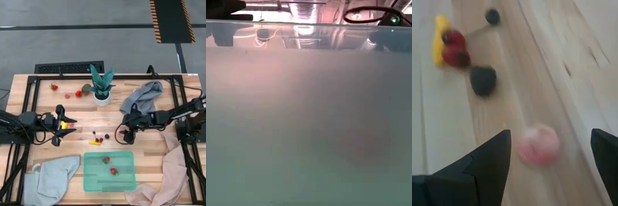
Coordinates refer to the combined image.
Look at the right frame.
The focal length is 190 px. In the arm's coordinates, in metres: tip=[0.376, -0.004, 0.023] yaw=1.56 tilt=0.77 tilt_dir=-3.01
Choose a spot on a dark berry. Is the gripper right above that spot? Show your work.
Dark berry: at (483, 79)
Going straight down, the gripper lands at: (552, 142)
Offset right in the image ≈ -0.057 m
Offset up in the image ≈ 0.053 m
Image right, in the arm's axes = (cos(yaw), sin(yaw)) = (cos(1.56), sin(1.56)) = (0.011, 1.000)
Image up, in the arm's axes = (-sin(yaw), cos(yaw)) = (-1.000, 0.011)
Move = offset right · image right + offset up · image up = -0.057 · (0.011, 1.000) + 0.053 · (-1.000, 0.011) = (-0.054, -0.056) m
Target = tip + move = (0.376, -0.004) + (-0.054, -0.056) = (0.322, -0.060) m
Distance to move = √((-0.054)² + (-0.056)²) = 0.078 m
Lined up (within 0.02 m)? 0.078 ≥ 0.02, so no
